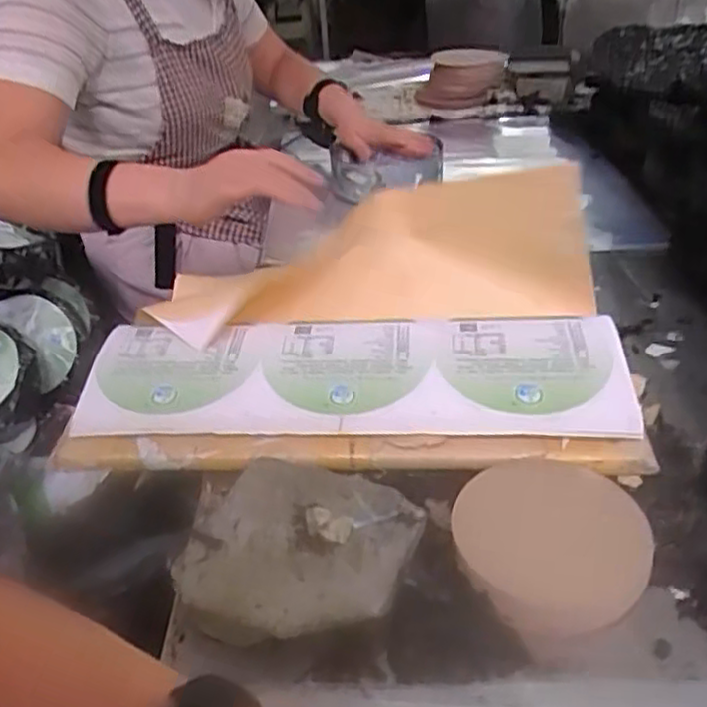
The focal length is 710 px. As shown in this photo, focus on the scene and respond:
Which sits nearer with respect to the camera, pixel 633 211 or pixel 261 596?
pixel 261 596

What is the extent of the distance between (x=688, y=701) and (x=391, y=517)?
21.5cm

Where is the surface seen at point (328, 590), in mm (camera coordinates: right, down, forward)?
(-17, 159, 476)

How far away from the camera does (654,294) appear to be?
31.78 inches

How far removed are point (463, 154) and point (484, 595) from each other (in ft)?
2.919

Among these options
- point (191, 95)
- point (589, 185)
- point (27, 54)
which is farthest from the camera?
point (589, 185)

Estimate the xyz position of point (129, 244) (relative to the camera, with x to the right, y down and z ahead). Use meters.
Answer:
(-0.335, -0.163, 1.063)

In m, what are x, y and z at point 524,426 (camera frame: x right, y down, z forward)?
(0.141, 0.061, 0.588)

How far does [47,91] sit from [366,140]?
0.492 metres

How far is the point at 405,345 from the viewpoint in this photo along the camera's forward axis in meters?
0.658

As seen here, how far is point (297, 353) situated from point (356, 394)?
77 mm

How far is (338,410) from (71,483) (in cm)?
34.2

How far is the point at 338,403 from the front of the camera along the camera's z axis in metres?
0.611

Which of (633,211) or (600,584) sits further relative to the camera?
(633,211)

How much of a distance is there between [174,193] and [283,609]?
434 mm

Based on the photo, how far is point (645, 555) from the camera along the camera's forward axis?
50.1 cm

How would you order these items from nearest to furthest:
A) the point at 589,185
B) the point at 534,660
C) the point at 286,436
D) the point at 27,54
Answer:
1. the point at 534,660
2. the point at 286,436
3. the point at 27,54
4. the point at 589,185

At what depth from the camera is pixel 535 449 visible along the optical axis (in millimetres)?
580

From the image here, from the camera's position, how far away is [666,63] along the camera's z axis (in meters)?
1.003

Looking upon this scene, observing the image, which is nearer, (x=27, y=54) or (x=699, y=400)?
(x=699, y=400)

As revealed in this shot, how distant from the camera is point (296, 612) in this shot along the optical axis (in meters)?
0.464

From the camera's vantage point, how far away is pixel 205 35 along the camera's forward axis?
39.04 inches

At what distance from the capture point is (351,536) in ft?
1.667
